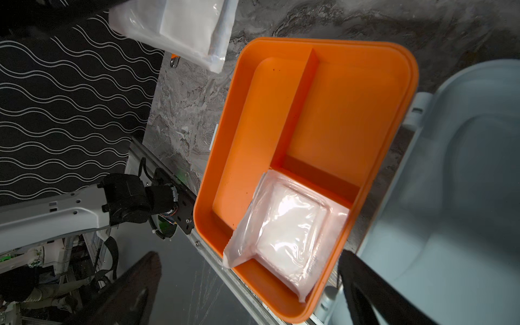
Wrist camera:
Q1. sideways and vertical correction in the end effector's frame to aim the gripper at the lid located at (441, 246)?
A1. Right 13.5 centimeters, down 2.2 centimeters

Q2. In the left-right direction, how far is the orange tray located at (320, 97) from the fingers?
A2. Right 6.3 centimeters

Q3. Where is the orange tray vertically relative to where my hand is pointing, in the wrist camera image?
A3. Up 6.0 centimeters

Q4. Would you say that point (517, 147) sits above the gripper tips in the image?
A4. Yes

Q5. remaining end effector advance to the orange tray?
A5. ~11.6 centimeters

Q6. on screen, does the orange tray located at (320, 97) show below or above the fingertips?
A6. Above

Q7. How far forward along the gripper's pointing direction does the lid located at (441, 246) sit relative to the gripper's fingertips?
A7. ~2.9 centimeters

